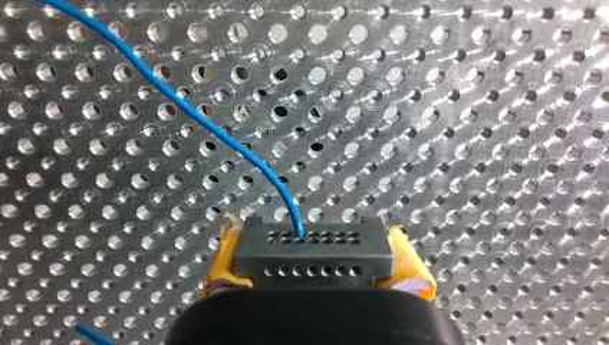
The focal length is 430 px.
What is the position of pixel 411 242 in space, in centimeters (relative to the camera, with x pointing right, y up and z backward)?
(6.4, -3.5, -26.2)

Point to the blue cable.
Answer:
[201, 122]

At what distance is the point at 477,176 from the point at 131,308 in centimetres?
22.9

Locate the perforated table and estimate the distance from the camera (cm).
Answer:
[467, 108], 22.9 cm

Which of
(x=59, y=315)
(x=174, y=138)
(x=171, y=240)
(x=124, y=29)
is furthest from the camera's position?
(x=59, y=315)

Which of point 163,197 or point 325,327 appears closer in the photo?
point 325,327

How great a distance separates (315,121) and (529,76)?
0.366 feet

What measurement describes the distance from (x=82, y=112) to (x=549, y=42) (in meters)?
0.24

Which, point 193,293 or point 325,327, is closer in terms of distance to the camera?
point 325,327

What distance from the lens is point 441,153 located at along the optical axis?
23.8 centimetres

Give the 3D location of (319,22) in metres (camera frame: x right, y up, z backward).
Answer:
(0.007, 0.080, -0.213)

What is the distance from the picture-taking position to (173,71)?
223 mm

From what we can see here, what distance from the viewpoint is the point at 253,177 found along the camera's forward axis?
0.805 ft

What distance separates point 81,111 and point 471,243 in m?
0.23

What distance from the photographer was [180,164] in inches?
9.56

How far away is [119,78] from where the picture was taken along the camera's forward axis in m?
0.23

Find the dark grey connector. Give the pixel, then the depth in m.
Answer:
(313,252), 0.119 m

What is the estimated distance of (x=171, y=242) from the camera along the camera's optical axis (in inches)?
10.32

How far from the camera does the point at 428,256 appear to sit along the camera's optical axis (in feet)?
0.87

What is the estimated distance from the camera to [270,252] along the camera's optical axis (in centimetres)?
11.9
